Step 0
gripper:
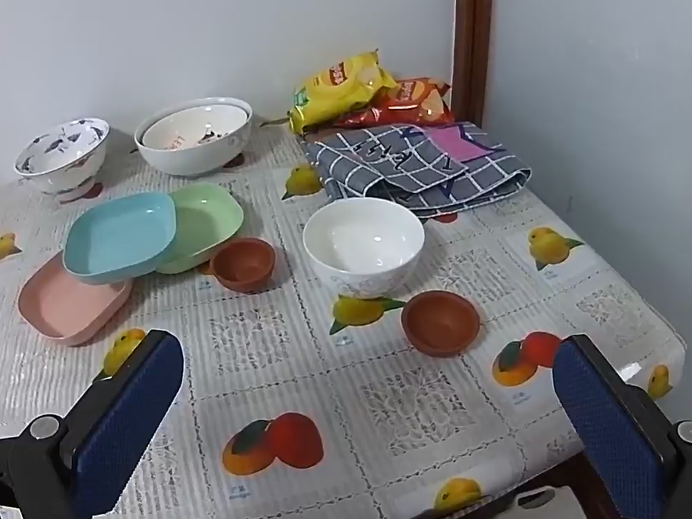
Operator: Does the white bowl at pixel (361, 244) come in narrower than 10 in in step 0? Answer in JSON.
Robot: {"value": true}
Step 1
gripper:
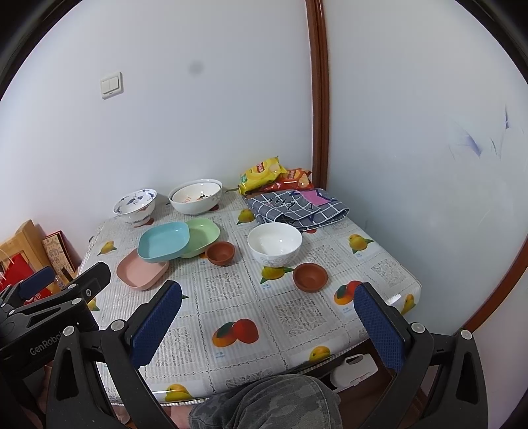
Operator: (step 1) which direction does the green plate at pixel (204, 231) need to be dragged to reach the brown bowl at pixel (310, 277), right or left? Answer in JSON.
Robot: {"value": "right"}
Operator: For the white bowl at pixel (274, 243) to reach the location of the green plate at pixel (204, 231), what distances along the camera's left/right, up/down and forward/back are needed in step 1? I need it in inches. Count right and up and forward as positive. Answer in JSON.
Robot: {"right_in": -8.0, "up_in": 1.1, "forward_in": 3.0}
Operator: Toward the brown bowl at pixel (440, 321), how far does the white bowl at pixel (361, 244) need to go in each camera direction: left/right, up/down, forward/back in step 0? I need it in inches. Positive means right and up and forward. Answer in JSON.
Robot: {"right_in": 3.0, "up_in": -2.7, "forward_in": -3.4}
